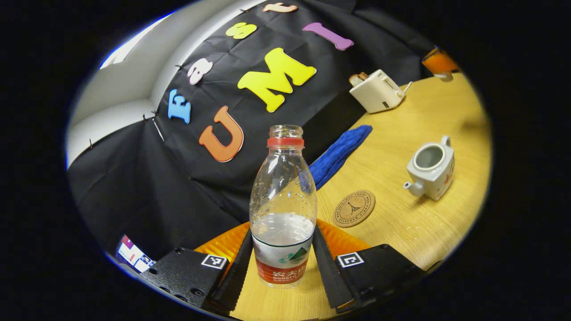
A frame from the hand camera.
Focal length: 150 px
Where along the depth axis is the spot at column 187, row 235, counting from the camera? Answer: roughly 53.9 cm
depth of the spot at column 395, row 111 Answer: roughly 37.8 cm
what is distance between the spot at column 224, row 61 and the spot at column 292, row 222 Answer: roughly 95.4 cm
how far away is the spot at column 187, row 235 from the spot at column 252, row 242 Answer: roughly 74.4 cm
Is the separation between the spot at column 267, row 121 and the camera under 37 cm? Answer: no
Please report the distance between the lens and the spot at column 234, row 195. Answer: roughly 80.2 cm
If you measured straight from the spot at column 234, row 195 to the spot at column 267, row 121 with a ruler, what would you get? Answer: roughly 51.5 cm
